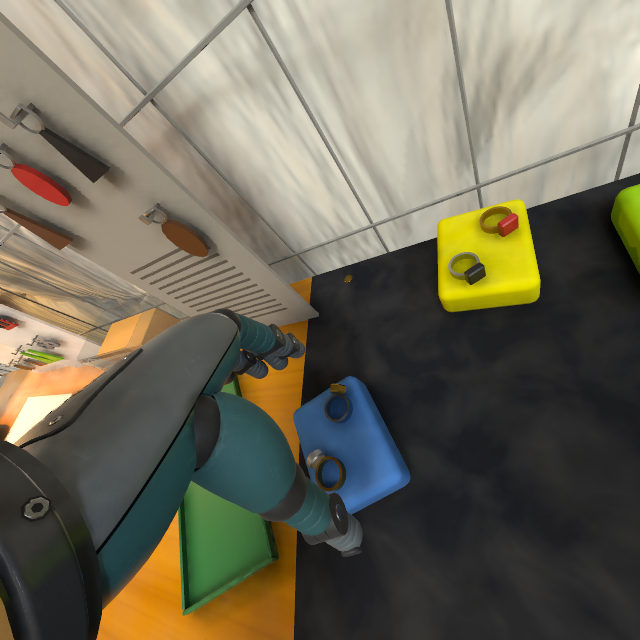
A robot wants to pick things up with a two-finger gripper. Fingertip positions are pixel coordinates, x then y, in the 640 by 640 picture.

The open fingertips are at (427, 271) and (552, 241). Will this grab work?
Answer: Yes

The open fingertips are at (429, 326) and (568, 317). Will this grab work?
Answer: No

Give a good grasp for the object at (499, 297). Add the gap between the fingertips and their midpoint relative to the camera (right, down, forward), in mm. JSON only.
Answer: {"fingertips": [[428, 270], [551, 246]], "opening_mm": 87, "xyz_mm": [134, -49, 240]}

